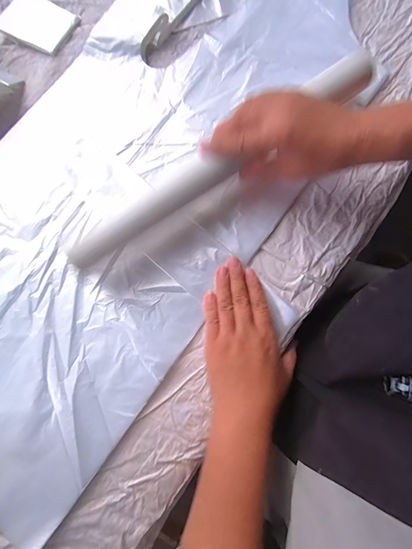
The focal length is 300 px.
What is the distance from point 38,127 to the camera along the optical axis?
1.124ft

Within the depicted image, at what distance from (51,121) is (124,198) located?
0.13 metres

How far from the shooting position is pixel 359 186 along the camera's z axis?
13.29 inches

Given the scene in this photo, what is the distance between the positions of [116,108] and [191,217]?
16.0cm

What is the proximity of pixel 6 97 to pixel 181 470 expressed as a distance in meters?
0.46

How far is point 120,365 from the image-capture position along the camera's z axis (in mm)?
298

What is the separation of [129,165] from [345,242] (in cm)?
25.3

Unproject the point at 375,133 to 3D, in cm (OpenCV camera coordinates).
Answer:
(14.0, -11.6, 25.3)

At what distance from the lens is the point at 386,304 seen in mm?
153

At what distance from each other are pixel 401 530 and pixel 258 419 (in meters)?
0.12

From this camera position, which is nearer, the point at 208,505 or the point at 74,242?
the point at 208,505

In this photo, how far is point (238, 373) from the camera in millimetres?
271

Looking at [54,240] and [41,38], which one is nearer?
[54,240]

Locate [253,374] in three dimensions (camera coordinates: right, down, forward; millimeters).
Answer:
(42, 89, 270)

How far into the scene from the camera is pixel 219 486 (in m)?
0.23

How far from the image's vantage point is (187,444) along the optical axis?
0.964ft

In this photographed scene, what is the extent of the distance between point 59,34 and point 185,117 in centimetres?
19.6

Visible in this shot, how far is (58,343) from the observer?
302mm

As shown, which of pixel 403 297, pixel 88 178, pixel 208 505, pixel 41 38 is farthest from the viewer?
pixel 41 38

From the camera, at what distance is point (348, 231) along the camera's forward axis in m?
0.33

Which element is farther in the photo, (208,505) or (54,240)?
(54,240)

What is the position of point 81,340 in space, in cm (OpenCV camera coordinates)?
(-12.7, 6.7, 30.3)

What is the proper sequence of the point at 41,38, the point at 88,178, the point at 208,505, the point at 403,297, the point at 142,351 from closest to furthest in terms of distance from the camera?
1. the point at 403,297
2. the point at 208,505
3. the point at 142,351
4. the point at 88,178
5. the point at 41,38
